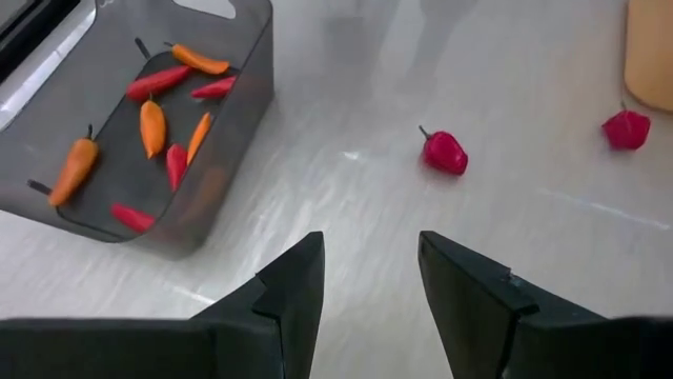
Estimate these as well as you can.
Operator: Based on this camera view, which vertical direction (down or up) increases the gripper's clearance from the slim orange pepper near x=153, y=120?
Robot: down
Operator: Is the slim orange pepper near x=153, y=120 to the left of the robot's fingers? Reply YES or NO.
Robot: YES
Operator: Is a rightward move of the red pepper near x=155, y=83 required to bring it in line with the stationary gripper? Reply YES or NO.
Robot: YES
